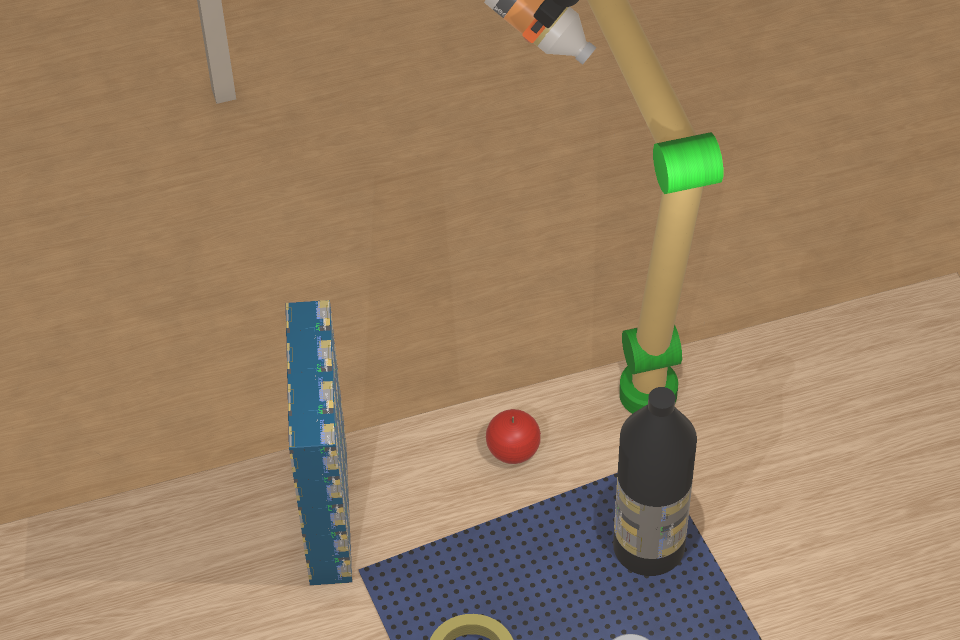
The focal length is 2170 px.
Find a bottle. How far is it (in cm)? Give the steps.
Location: (654, 486)
Edges: (617, 479), (691, 483)
Apparent span = sqrt((691 - 617)**2 + (483 - 479)**2) = 74 px
Physical span ~ 8.6 cm
Distance from the camera = focal length * physical span / apparent span = 2170 * 8.6 / 74 = 252.2 cm
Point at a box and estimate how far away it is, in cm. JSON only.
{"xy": [318, 442], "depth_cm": 240.5}
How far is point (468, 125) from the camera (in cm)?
425.3
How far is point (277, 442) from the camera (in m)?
3.80
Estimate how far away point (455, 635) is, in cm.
258.1
